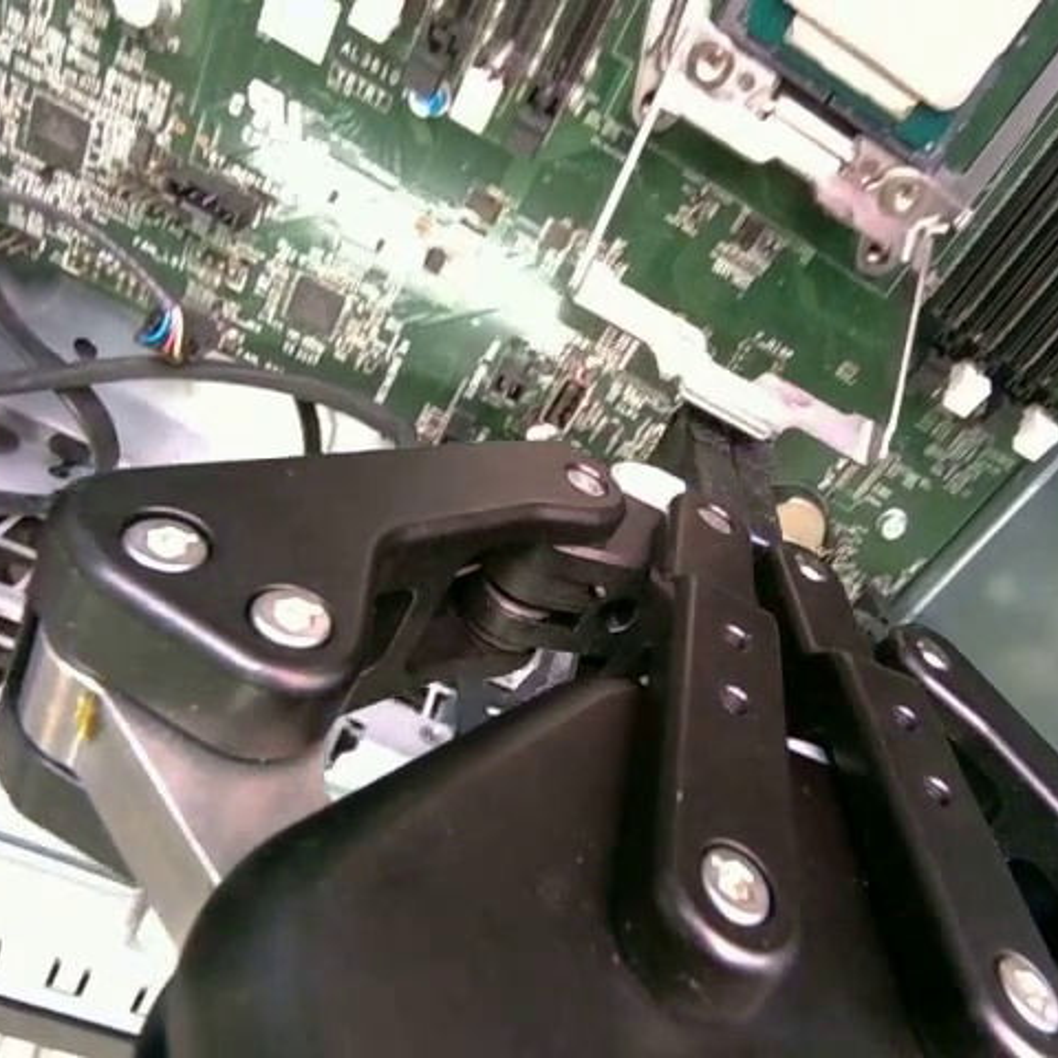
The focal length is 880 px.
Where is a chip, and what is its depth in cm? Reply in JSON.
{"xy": [56, 133], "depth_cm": 17.7}
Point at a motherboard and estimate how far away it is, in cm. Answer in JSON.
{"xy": [913, 219], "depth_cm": 17.9}
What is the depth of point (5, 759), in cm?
7.8
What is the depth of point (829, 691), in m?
0.100
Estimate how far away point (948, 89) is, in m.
0.162
